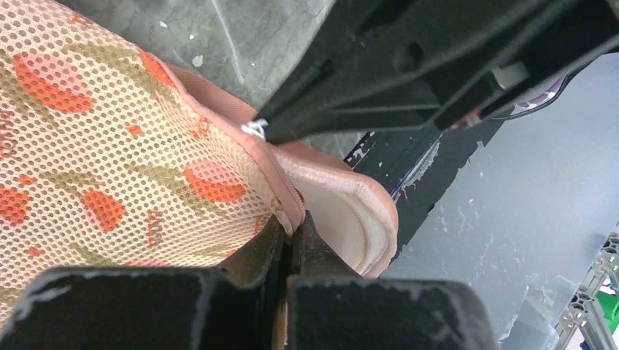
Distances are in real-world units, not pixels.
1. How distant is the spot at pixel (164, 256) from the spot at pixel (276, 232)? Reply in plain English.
The actual distance between the spot at pixel (276, 232) and the spot at pixel (164, 256) is close to 0.086 m.
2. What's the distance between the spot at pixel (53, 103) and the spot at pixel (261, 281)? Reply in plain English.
The segment joining the spot at pixel (53, 103) and the spot at pixel (261, 281) has a length of 0.131 m.
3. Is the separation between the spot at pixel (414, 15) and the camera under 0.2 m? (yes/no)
Yes
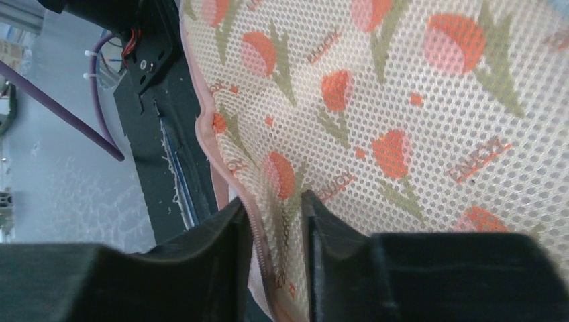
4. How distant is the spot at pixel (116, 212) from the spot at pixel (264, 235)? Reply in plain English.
The actual distance between the spot at pixel (264, 235) and the spot at pixel (116, 212) is close to 0.237 m.
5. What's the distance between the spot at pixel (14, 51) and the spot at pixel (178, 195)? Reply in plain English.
The segment joining the spot at pixel (14, 51) and the spot at pixel (178, 195) has a length of 0.533 m.
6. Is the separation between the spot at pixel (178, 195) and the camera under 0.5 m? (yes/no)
Yes
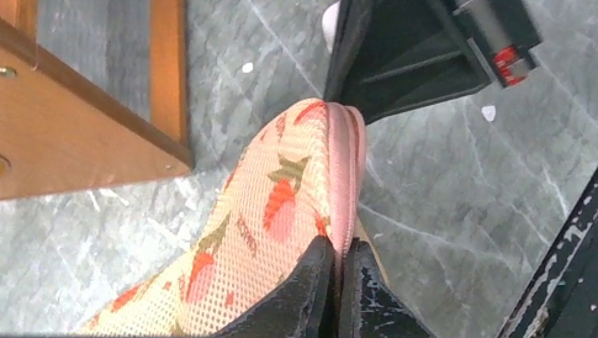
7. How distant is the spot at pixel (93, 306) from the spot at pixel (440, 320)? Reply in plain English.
The actual distance between the spot at pixel (440, 320) and the spot at pixel (93, 306) is close to 0.211 m.
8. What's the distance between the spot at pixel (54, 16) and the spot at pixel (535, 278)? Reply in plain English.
The segment joining the spot at pixel (54, 16) and the spot at pixel (535, 278) has a length of 0.364 m.
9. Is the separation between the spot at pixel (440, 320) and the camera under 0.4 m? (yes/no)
Yes
